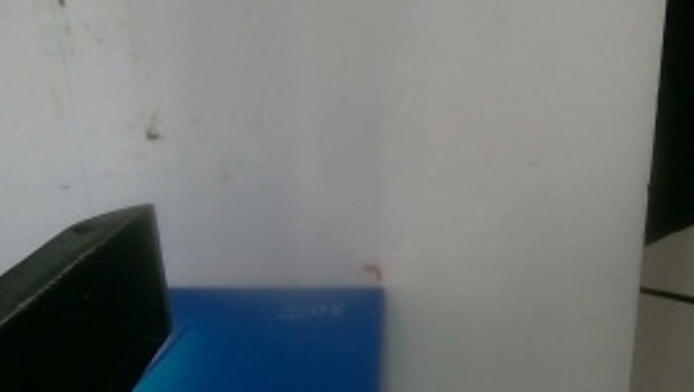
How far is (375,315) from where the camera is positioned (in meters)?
0.273

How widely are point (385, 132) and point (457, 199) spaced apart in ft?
0.168

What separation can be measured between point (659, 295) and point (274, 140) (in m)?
0.906

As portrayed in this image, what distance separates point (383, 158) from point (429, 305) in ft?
0.280

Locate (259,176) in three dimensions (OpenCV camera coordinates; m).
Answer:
(-0.045, -0.010, 0.294)

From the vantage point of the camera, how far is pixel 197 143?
0.960 feet

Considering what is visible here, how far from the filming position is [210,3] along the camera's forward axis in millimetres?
275

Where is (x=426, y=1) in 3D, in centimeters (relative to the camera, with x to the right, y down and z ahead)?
(3.8, -9.3, 26.5)

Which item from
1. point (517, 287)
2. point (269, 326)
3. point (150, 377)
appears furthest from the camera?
point (517, 287)

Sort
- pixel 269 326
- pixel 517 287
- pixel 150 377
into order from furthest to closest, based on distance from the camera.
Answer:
pixel 517 287 > pixel 269 326 > pixel 150 377

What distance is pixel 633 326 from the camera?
296 mm

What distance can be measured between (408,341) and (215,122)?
0.518ft

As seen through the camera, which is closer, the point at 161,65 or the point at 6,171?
the point at 161,65

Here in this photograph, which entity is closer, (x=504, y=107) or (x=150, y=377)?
(x=150, y=377)

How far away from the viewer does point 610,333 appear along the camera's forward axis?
29.8cm

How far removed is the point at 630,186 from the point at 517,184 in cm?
5.8

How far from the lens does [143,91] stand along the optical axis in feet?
0.945

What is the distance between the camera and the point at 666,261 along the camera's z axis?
922mm

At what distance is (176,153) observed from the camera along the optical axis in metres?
0.295

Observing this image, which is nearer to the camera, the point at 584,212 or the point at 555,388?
the point at 584,212

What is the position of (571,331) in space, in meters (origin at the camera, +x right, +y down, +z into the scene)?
(0.124, 0.075, 0.300)

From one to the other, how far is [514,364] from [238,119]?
0.201 metres

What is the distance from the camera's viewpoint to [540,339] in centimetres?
30.3
